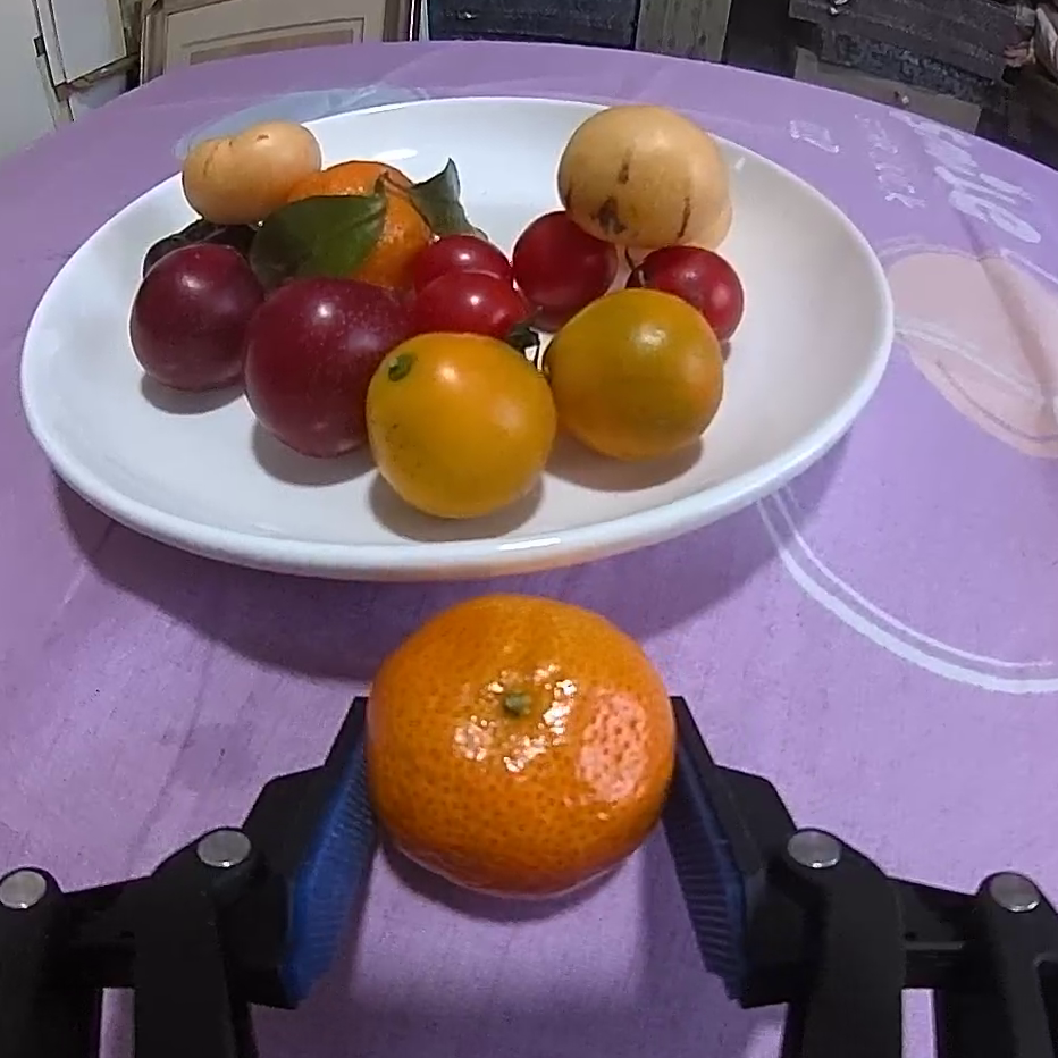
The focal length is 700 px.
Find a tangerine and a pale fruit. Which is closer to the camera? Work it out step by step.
Tangerine: at (517, 752), depth ≈ 9.0 cm
Pale fruit: at (643, 178), depth ≈ 14.8 cm
Compare the depths: 9.0 < 14.8
Answer: tangerine
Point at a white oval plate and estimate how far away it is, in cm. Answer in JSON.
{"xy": [189, 470], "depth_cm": 15.9}
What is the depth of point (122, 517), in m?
0.115
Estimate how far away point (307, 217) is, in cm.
16.2
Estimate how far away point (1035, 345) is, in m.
0.220
